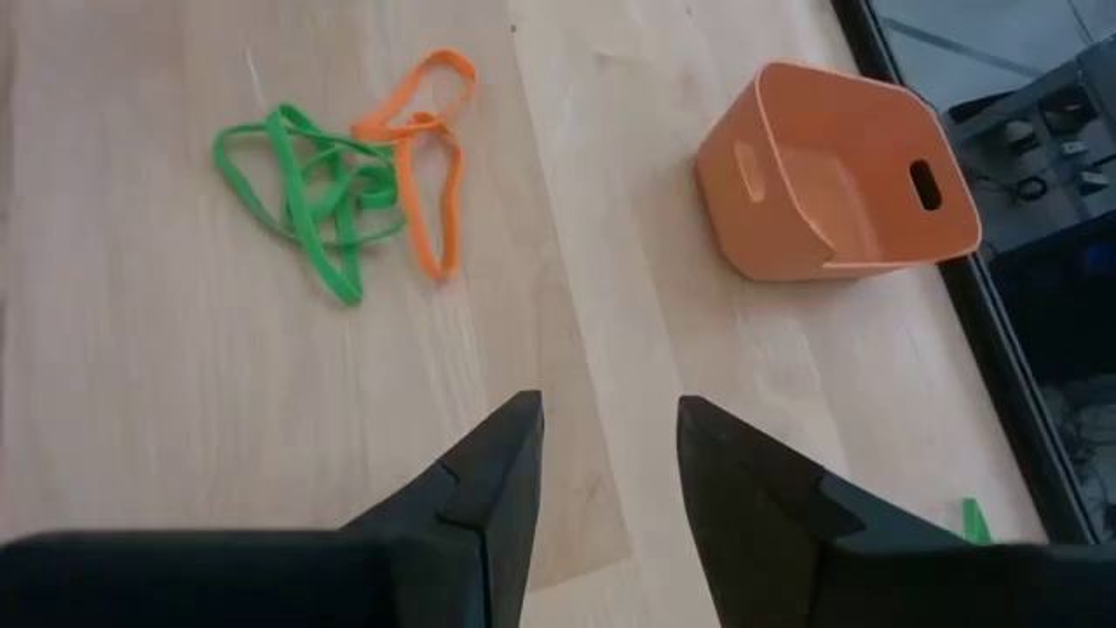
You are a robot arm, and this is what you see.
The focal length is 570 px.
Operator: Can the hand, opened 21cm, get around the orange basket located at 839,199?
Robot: Yes.
